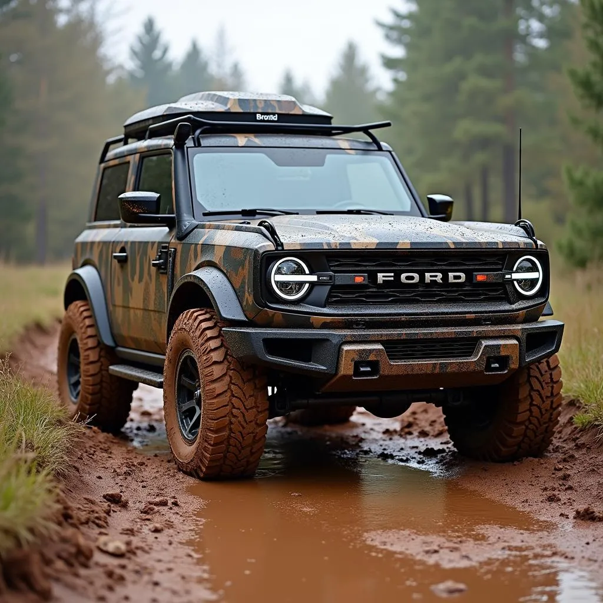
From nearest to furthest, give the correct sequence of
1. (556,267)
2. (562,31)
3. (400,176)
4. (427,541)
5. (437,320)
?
(427,541)
(437,320)
(400,176)
(556,267)
(562,31)

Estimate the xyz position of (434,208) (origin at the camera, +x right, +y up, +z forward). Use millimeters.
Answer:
(963, 670, 7281)

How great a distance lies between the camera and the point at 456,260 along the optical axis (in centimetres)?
575

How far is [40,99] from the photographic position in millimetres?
40812

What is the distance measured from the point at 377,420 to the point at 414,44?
114ft

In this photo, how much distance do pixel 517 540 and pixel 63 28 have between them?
40.9m

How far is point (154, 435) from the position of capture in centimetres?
805

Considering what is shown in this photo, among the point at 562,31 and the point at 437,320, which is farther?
the point at 562,31

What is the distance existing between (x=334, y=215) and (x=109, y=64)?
43.0 meters

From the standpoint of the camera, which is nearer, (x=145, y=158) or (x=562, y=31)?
(x=145, y=158)

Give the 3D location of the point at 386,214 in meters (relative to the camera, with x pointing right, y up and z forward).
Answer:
(0.58, 0.60, 6.91)

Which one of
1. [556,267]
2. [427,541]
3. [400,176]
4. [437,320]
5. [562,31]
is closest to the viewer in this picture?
[427,541]

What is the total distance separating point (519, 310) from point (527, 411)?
691 mm

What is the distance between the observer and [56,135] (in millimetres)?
42062

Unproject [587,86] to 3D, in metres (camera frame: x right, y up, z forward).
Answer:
(3.72, 2.80, 13.10)

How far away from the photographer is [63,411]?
6.54m

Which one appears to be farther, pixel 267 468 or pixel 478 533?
pixel 267 468

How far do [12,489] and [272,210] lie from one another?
3.20 m

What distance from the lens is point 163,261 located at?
6676 millimetres

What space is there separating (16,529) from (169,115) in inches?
170

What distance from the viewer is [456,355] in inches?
223

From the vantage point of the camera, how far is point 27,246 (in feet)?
134

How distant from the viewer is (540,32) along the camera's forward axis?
119 ft
